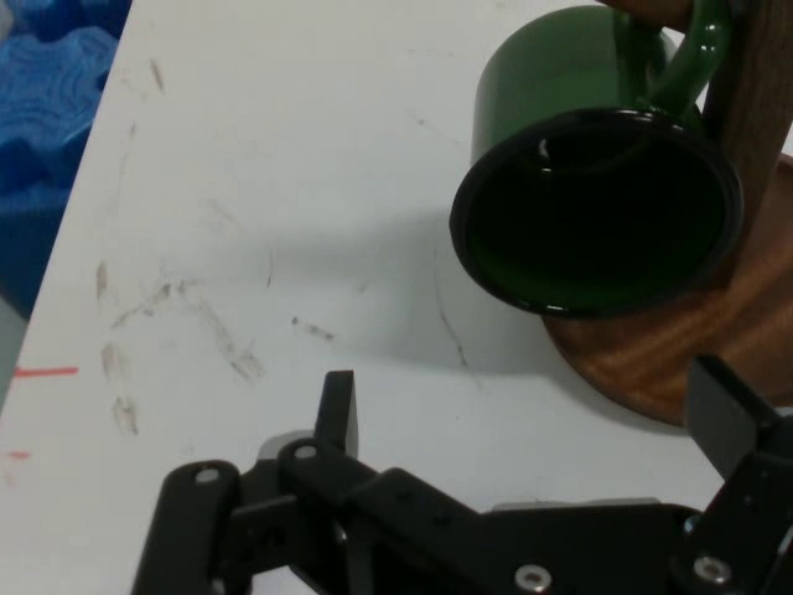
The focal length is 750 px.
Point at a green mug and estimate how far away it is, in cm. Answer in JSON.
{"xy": [599, 207], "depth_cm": 31.0}
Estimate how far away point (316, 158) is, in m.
0.414
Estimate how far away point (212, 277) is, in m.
0.376
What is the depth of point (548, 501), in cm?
28.7
